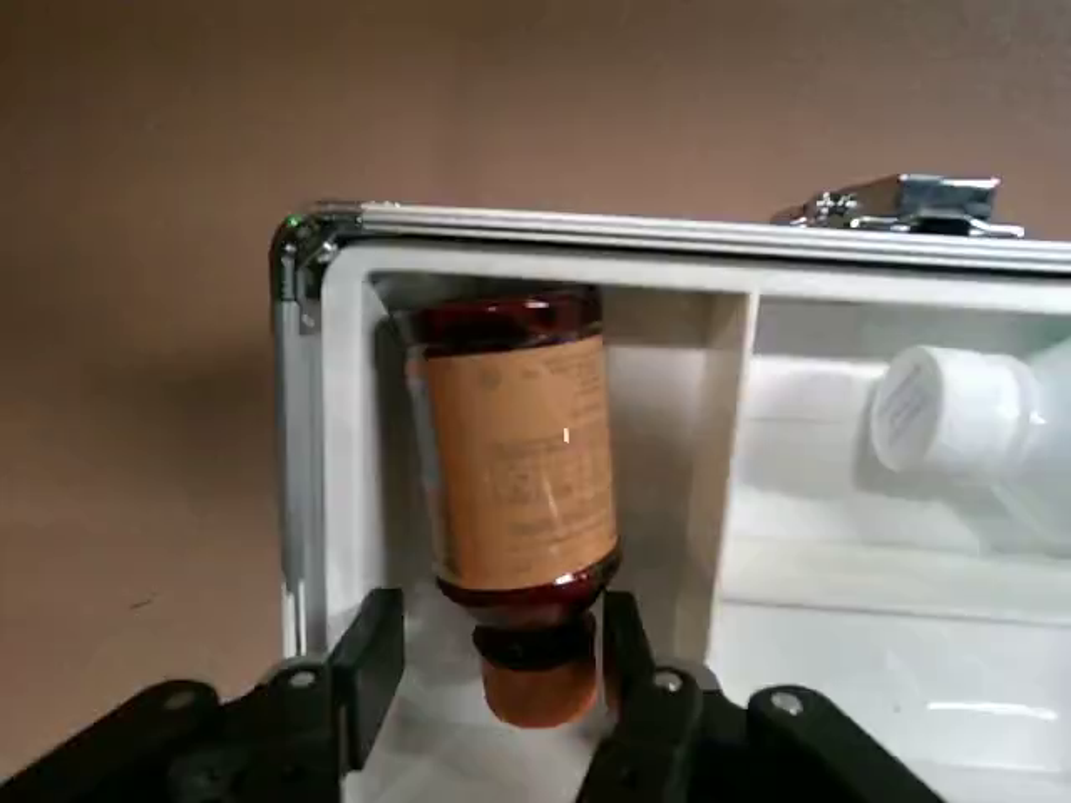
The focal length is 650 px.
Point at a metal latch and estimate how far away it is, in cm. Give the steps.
Location: (909, 201)
Endpoints: (897, 231), (900, 174)
Apparent span = √((900 - 897)² + (231 - 174)²) = 57 px
Actual span ≈ 1.0 cm
Depth = focal length · actual span / apparent span = 650 · 1.0 / 57 = 11.4 cm
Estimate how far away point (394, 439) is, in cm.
15.1
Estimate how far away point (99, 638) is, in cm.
28.1
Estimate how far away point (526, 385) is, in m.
0.125
